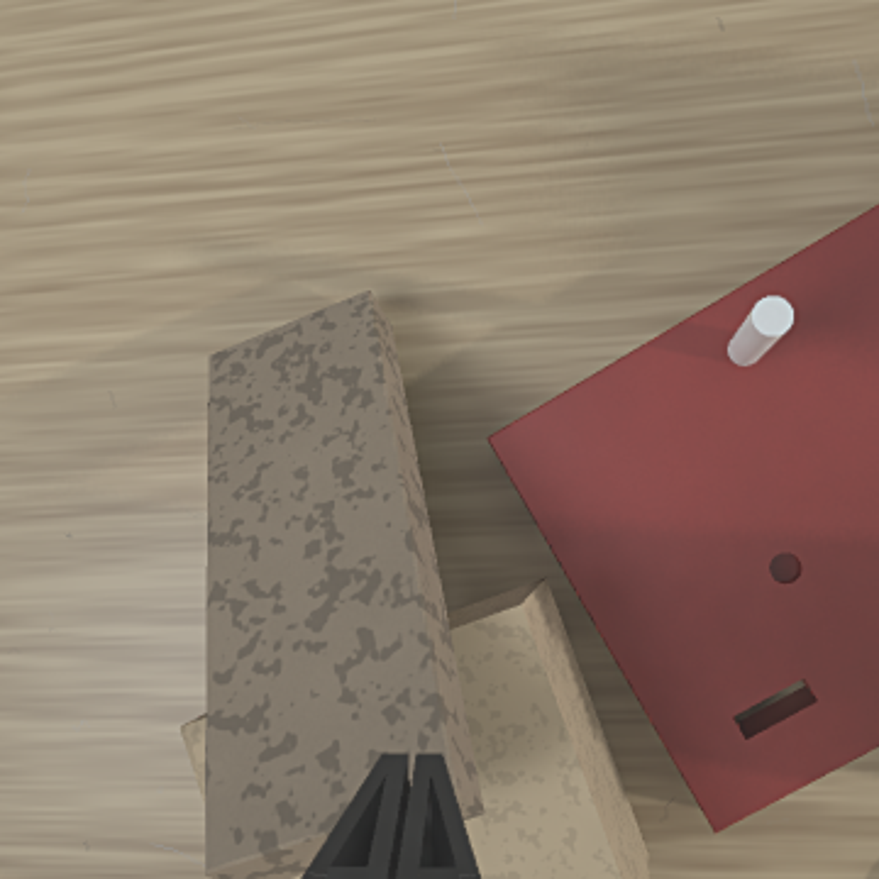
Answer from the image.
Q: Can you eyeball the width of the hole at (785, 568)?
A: 0.6 cm.
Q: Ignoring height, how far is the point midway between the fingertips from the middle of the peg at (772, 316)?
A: 8.3 cm.
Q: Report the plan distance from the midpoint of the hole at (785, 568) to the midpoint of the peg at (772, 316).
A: 4.5 cm.
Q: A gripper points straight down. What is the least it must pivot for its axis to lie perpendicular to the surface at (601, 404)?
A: 0 degrees.
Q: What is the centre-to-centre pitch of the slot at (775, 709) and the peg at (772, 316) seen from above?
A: 7.3 cm.
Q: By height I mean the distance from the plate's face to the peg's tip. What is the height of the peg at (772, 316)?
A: 3.9 cm.
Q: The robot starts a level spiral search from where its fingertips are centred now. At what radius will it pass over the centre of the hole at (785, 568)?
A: 6.1 cm.
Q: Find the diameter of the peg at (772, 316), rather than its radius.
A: 0.7 cm.
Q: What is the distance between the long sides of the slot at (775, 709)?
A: 0.5 cm.
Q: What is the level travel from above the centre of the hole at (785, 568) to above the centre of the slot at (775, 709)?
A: 2.8 cm.
